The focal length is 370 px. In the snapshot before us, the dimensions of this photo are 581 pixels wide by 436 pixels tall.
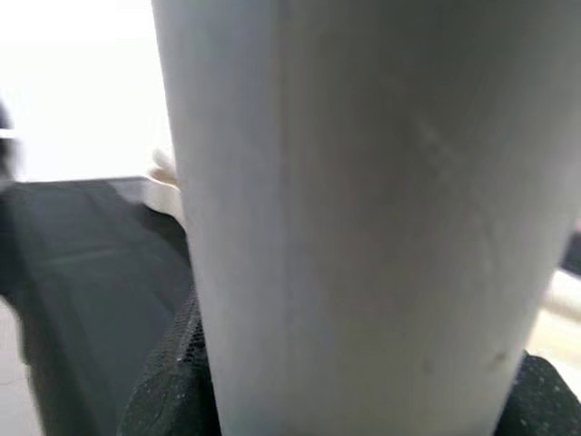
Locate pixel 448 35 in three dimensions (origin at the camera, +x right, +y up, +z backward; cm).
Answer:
(2.0, 2.3, -4.7)

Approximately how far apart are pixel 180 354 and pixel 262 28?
5.5 cm

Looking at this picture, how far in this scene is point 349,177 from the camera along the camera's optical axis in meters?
0.051

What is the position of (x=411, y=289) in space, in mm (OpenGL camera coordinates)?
(18, -11, -54)

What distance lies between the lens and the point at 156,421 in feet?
0.190

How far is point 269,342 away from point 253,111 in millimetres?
38

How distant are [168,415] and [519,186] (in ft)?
0.210

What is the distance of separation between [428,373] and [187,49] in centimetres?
6.4

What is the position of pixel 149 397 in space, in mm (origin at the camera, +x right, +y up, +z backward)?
(-24, -30, -61)

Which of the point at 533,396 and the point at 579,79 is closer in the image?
the point at 579,79

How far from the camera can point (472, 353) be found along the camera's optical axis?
61 mm

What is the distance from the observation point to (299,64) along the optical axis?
4.8cm

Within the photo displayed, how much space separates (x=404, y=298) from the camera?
54 millimetres

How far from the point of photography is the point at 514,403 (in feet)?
0.220

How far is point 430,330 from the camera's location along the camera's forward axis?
0.057 m

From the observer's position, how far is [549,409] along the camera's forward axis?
0.065m

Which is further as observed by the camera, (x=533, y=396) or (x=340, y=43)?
(x=533, y=396)

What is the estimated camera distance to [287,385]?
0.213 ft

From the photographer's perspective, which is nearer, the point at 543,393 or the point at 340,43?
the point at 340,43

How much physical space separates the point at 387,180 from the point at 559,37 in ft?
0.093

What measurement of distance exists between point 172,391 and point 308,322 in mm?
26
